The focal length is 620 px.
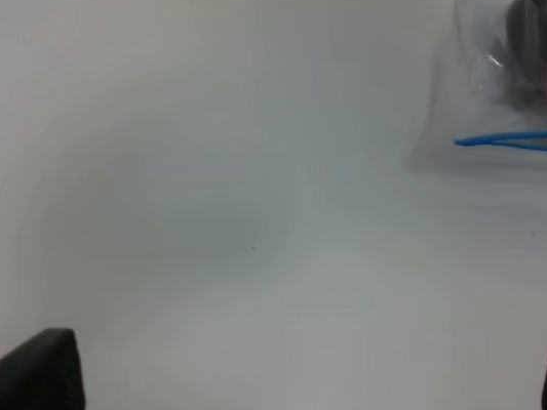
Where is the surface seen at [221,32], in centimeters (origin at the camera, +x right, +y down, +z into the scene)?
(-4.4, -14.5, 53.2)

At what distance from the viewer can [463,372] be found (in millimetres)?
386

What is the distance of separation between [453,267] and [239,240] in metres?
0.149

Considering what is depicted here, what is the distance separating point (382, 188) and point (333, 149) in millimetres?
48

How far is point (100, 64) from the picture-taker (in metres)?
0.503

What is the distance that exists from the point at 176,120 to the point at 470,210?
229mm

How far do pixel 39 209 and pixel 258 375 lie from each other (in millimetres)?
187

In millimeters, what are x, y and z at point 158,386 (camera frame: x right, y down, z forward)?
(-69, 109, 376)

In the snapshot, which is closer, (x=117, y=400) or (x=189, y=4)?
(x=117, y=400)

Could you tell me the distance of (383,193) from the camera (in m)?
0.455

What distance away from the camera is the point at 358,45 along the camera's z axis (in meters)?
0.530

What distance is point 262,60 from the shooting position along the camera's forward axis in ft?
1.687

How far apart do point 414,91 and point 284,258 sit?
186 mm

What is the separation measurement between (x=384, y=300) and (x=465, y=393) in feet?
0.249

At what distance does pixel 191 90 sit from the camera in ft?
1.612

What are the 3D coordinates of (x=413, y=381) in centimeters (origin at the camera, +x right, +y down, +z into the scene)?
(8.7, 11.0, 38.2)

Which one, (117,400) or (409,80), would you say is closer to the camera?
(117,400)

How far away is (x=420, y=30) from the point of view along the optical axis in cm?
54.5

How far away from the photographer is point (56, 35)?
519 mm

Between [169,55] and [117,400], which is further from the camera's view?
[169,55]

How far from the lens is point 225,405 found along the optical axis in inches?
14.60
